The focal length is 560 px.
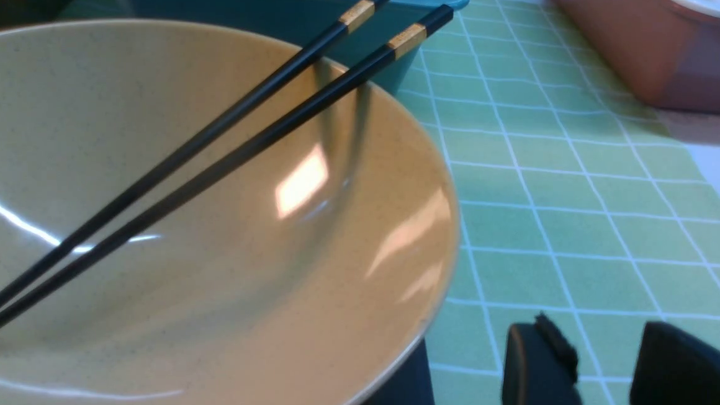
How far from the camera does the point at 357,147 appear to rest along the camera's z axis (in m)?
0.266

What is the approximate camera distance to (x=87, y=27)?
26.6cm

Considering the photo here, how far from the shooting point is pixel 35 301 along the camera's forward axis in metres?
0.235

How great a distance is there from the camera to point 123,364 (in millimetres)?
234

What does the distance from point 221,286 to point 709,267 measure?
0.899 ft

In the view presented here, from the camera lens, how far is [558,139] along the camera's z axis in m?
0.406

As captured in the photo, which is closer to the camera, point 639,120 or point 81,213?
point 81,213

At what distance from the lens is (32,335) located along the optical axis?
240 mm

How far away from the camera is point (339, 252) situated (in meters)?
0.252

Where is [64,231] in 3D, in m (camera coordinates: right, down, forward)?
(-0.135, 0.014, 0.266)

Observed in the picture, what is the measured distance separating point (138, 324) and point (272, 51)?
13.9 cm

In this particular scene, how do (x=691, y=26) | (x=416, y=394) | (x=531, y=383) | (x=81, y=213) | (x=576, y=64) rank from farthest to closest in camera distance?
(x=576, y=64) → (x=691, y=26) → (x=81, y=213) → (x=416, y=394) → (x=531, y=383)

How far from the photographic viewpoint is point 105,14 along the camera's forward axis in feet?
1.509

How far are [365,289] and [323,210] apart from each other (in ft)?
0.182

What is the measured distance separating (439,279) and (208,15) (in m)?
0.230

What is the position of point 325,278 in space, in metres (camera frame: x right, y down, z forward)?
(-0.015, 0.033, 0.248)

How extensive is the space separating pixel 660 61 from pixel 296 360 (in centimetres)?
38.2

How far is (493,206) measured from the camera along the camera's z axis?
0.342 metres

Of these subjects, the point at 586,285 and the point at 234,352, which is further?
the point at 586,285

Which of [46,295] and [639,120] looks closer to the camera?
[46,295]

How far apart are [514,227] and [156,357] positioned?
20.5 centimetres

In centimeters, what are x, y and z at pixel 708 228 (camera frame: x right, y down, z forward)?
(22.0, 1.6, 34.8)

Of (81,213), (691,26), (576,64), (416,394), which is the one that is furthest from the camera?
(576,64)
